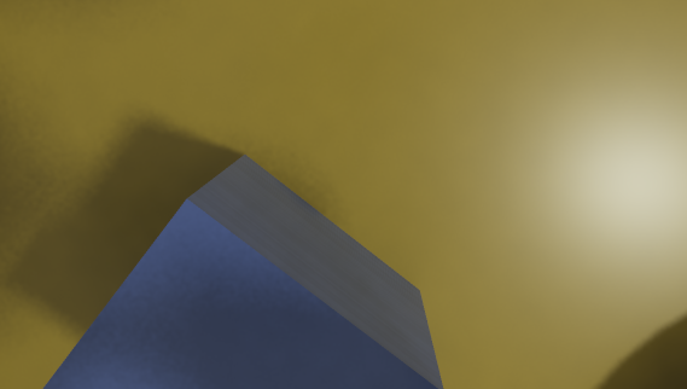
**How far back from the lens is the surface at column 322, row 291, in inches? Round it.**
About 5 inches

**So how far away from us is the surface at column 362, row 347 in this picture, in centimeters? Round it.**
About 12 centimeters

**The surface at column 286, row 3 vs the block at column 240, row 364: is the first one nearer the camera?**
No

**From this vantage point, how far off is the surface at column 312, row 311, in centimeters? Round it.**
About 12 centimeters

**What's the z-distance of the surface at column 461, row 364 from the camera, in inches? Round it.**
About 7 inches

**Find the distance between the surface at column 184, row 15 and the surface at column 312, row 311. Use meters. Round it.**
About 0.09 meters

